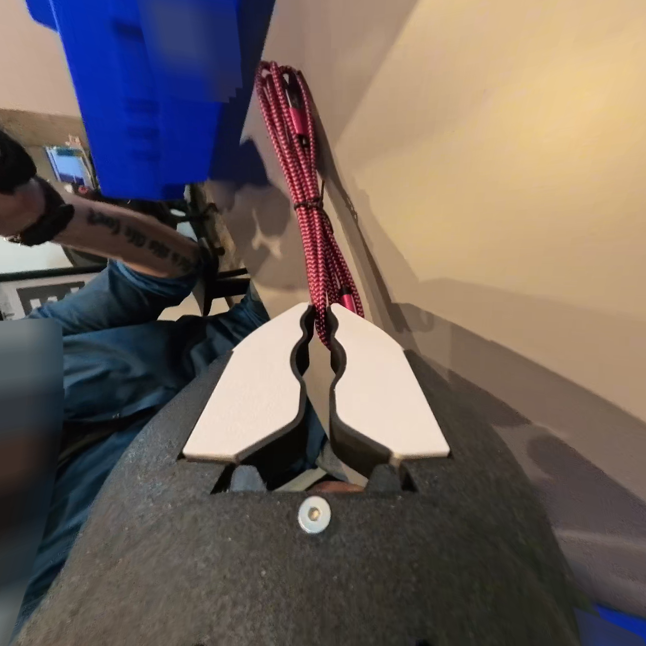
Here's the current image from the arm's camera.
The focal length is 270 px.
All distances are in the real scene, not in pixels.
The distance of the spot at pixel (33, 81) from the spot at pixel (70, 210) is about 6069 mm.
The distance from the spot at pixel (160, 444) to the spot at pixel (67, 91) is 6258 mm.
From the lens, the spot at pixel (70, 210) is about 289 mm away.
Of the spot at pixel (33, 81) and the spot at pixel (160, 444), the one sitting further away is the spot at pixel (33, 81).
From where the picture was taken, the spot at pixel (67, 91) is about 3896 mm away.
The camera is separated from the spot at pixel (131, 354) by 469 mm.
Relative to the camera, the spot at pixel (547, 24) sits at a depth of 80 mm.
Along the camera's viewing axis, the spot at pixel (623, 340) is 88 mm out.
